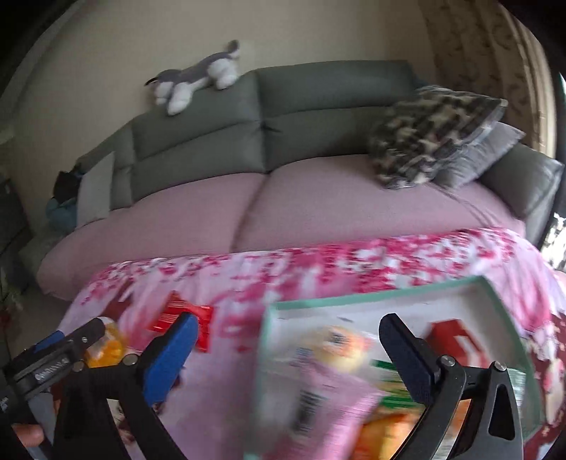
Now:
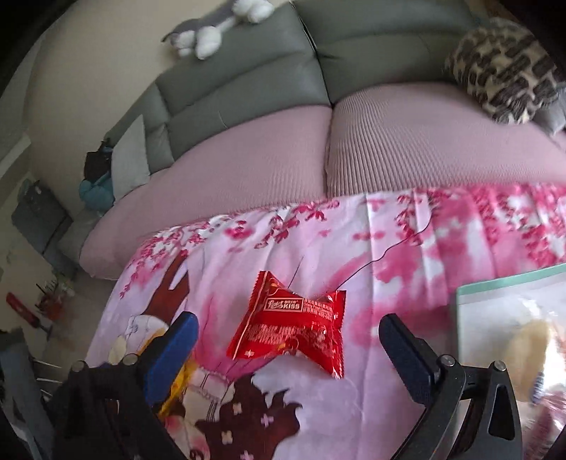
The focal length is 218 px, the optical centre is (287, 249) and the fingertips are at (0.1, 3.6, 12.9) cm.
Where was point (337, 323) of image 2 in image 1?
[207, 321]
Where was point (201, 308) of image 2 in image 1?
[138, 313]
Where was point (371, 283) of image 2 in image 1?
[231, 303]
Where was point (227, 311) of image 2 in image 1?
[152, 316]
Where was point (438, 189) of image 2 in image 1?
[302, 248]
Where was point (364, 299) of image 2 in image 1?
[226, 312]
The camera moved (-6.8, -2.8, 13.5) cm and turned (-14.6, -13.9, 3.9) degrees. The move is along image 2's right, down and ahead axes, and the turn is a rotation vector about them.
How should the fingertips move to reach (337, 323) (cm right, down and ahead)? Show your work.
Same point in image 1: (207, 321)
Lens distortion: too large to triangulate
Depth: about 14.9 cm
Right of the camera: about 3.6 cm
Down from the camera: about 5.3 cm
Offset = (right, down, depth) - fingertips = (3.6, 5.3, 14.9) - (0.1, 3.6, 12.9) = (3.5, 1.7, 2.0) cm
Between the fingers? no
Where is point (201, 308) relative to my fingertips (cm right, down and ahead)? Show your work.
Same point in image 1: (138, 313)
Lens distortion: too large to triangulate
Depth: about 21.5 cm
Right of the camera: about -9.2 cm
Down from the camera: about 6.3 cm
Offset = (right, down, depth) - fingertips = (-9.2, 6.3, 21.5) - (0.1, 3.6, 12.9) = (-9.3, 2.7, 8.6) cm
Between the fingers? no
